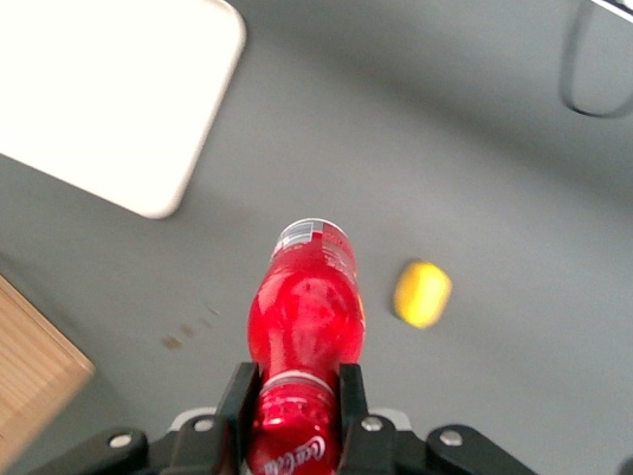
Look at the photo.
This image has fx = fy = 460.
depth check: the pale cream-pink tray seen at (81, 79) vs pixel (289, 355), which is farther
pale cream-pink tray seen at (81, 79)
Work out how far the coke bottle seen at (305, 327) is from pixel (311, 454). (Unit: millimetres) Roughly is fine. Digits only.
46
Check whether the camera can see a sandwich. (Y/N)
N
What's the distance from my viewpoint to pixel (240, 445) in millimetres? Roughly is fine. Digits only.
124
